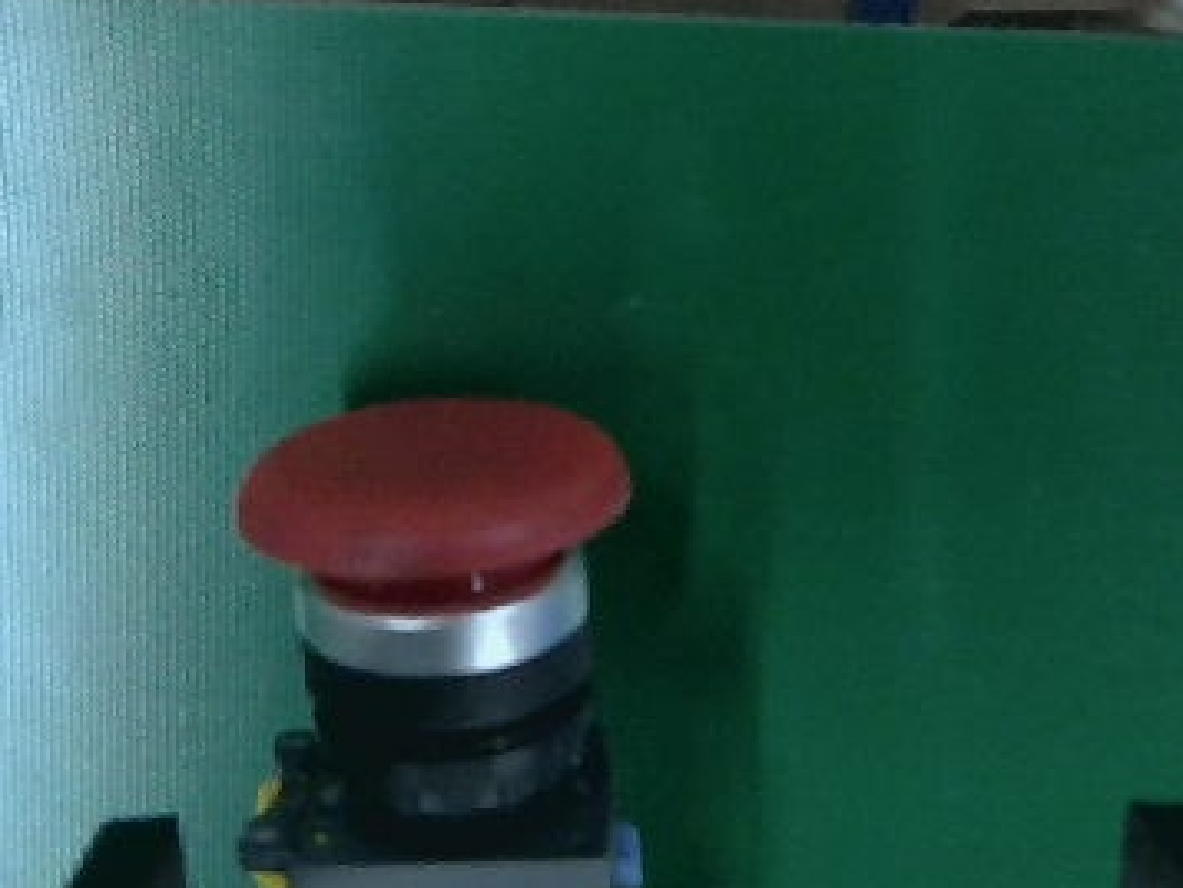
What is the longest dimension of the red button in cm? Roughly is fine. 4
